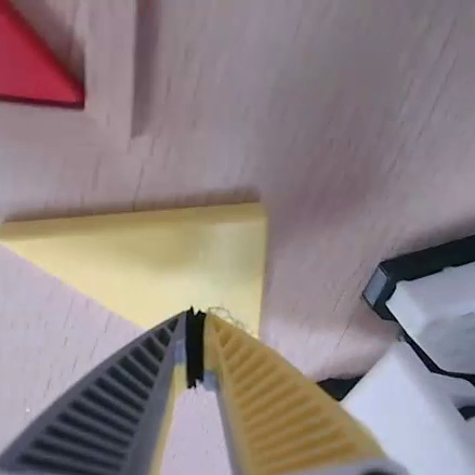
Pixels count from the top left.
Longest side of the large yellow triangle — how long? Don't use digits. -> Six centimetres
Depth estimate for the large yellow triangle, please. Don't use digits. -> Fourteen centimetres
